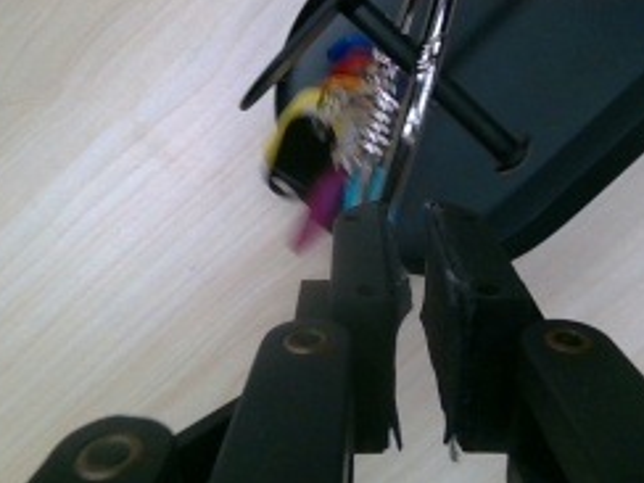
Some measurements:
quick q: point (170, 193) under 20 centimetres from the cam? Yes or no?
No.

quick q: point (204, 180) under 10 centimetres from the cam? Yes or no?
No.

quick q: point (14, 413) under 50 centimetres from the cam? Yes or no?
Yes.

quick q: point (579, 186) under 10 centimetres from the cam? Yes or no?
No.

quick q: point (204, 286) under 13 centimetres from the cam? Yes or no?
No.

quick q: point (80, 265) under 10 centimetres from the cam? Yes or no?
No.

